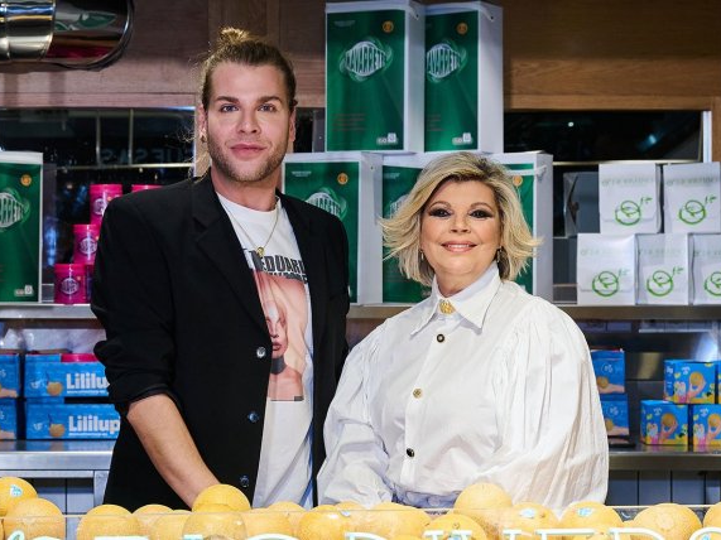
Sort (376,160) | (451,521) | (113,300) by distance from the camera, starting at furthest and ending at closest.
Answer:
(376,160) > (113,300) > (451,521)

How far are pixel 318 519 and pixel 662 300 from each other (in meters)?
2.71

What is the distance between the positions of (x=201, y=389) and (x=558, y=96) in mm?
2328

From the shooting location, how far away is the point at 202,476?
2157mm

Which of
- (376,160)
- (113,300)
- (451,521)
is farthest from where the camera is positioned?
(376,160)

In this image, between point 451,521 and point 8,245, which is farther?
point 8,245

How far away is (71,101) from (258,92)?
2.06 m

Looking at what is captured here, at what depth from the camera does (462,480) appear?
2029 millimetres

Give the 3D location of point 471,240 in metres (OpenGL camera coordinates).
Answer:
(0.21, 0.06, -2.19)

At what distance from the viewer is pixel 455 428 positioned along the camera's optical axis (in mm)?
2054

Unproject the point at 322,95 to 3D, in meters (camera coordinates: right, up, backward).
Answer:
(-0.14, 0.64, -4.15)

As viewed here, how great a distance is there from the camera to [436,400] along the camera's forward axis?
2.10 metres

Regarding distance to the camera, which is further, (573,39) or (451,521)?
(573,39)

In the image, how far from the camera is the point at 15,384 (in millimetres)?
3785

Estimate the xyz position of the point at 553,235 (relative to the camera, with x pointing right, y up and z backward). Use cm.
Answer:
(72, 13, -423)

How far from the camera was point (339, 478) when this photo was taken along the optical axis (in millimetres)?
2129

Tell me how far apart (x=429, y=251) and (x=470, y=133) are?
159 centimetres

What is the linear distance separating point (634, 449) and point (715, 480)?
1.40ft

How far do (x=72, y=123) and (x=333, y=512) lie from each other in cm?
323

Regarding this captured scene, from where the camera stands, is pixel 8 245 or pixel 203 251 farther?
pixel 8 245

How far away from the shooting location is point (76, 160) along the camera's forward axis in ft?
13.9

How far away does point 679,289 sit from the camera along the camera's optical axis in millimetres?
3766

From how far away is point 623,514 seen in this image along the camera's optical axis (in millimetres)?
1378
